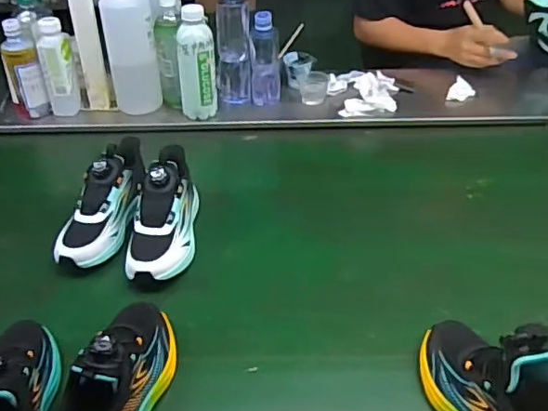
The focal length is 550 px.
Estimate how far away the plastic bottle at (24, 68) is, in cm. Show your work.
Opposite edges: (9, 18), (35, 119)
Actual span: about 19.8 cm
Span in pixels = sqrt((35 - 9)^2 + (119 - 18)^2) = 104 px
Depth = focal length * actual span / span in pixels = 550 * 19.8 / 104 = 104.7 cm
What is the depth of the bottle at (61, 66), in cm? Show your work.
Opposite edges: (48, 16), (68, 117)
Actual span: about 19.6 cm
Span in pixels = sqrt((68 - 48)^2 + (117 - 16)^2) = 103 px
Depth = focal length * actual span / span in pixels = 550 * 19.6 / 103 = 104.7 cm
